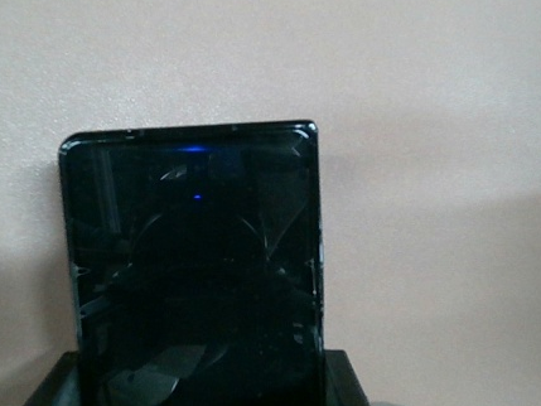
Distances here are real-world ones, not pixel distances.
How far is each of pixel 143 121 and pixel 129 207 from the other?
0.054m

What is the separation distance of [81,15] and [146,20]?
2.3 cm

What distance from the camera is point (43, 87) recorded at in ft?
0.519

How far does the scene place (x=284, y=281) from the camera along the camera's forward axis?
13.6cm

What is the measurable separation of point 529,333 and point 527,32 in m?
0.153

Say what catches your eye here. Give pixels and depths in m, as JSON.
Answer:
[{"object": "long black phone", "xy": [196, 298], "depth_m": 0.134}]

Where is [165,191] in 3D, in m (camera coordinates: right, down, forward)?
(-0.028, -0.003, 0.129)

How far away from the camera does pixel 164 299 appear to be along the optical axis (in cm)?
13.3

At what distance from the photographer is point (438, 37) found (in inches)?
9.16

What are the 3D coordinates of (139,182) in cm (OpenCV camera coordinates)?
(-3.5, -0.6, 12.8)

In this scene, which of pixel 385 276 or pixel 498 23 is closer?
pixel 385 276

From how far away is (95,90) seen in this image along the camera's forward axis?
0.165 m

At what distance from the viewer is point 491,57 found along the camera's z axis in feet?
0.809

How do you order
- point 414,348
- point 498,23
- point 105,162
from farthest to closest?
1. point 498,23
2. point 414,348
3. point 105,162

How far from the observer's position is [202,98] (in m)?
0.182

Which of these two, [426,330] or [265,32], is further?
[426,330]

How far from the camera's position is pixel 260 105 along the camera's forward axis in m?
0.192

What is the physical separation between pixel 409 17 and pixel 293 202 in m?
0.138
